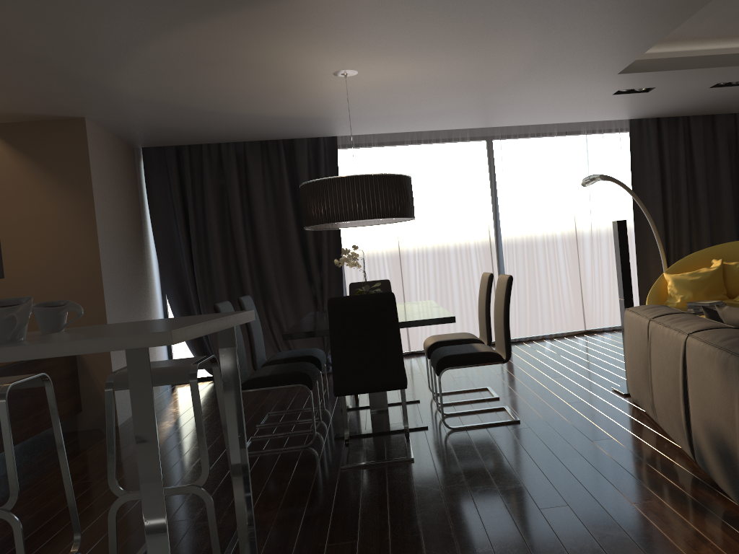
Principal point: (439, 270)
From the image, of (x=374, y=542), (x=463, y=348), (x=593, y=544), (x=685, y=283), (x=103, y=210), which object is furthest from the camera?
(x=685, y=283)

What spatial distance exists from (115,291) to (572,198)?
16.7 ft

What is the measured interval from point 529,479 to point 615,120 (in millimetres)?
5820

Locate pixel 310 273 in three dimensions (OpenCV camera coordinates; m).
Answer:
(-1.45, 0.03, 7.14)

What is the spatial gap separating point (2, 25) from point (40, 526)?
251cm

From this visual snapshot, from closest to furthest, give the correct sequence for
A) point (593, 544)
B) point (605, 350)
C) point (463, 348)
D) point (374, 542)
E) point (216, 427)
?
point (593, 544), point (374, 542), point (463, 348), point (216, 427), point (605, 350)

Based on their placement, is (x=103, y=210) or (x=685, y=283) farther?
(x=685, y=283)

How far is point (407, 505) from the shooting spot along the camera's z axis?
9.65 feet

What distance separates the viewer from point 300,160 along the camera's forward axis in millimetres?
6900

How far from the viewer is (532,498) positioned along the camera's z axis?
2884 millimetres

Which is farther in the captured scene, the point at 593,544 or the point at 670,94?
the point at 670,94

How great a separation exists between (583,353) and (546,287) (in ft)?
4.51

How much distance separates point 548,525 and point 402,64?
320 cm

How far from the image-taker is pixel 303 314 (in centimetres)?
699

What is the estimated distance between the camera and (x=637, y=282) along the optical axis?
7.95m

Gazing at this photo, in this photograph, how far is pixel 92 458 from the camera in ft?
13.9

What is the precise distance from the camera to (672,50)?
5.39 metres

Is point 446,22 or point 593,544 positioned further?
point 446,22

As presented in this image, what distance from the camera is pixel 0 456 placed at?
4056 millimetres

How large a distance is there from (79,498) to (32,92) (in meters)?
2.73

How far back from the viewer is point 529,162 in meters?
7.69

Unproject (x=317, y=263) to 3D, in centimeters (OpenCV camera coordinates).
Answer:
(-135, -8, 705)

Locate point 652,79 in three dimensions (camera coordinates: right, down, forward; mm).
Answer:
(1872, -1680, 5581)
